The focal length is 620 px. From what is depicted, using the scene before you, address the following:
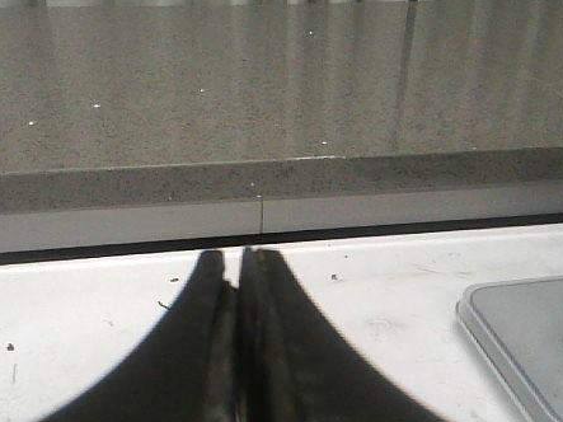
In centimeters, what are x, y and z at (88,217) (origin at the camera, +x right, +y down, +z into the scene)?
(-18.1, 0.7, 57.7)

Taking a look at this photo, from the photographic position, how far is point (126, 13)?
1048 mm

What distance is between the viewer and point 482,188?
644mm

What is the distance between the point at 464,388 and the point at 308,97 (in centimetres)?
36.8

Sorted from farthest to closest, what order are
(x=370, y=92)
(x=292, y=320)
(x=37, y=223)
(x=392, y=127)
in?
(x=370, y=92) → (x=392, y=127) → (x=37, y=223) → (x=292, y=320)

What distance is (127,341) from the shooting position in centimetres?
50.6

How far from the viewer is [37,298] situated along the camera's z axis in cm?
54.5

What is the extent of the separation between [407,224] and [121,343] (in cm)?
31.0

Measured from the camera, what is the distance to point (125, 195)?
0.569 m

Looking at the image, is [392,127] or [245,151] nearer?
[245,151]

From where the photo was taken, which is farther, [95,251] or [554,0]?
[554,0]

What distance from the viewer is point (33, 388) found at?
1.510ft

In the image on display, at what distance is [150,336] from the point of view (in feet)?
0.285

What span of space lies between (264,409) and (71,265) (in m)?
0.543

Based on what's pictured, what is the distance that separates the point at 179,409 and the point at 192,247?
21.87 inches

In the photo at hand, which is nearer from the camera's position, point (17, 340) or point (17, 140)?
point (17, 340)

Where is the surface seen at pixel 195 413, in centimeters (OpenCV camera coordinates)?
(-0.9, 2.1, 6.7)

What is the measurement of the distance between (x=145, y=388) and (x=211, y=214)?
0.531 m

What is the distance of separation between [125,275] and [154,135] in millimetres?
141

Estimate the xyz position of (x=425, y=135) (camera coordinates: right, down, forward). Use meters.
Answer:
(0.145, -0.077, 0.635)

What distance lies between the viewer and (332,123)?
654 millimetres

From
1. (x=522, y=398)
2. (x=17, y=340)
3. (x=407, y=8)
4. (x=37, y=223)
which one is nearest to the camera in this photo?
(x=522, y=398)

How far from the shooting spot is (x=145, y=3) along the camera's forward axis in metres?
1.113
